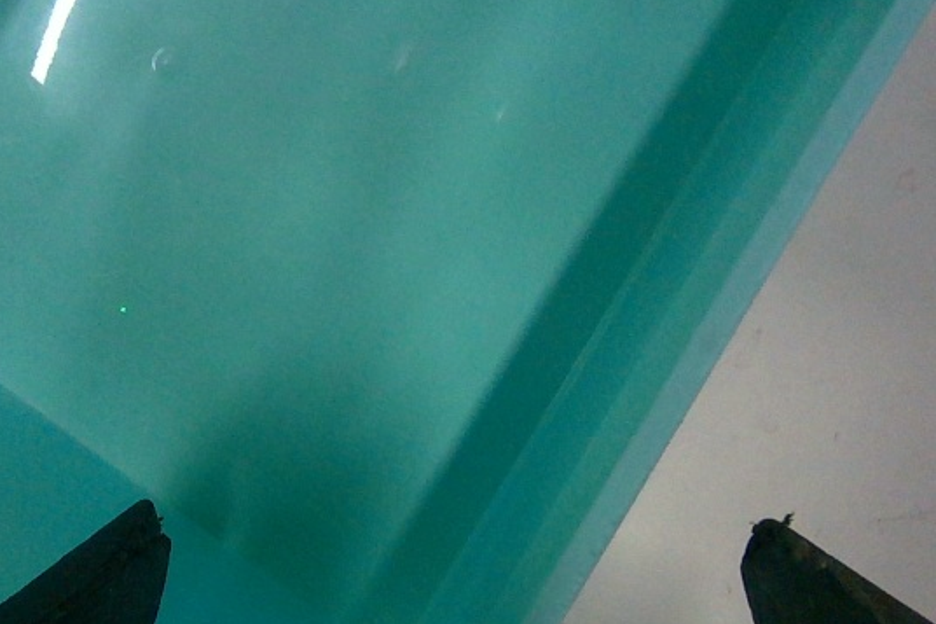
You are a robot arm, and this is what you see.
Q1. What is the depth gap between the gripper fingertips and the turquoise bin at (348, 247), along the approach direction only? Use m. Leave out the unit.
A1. 0.106

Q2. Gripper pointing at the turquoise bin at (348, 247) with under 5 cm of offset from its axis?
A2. Yes.

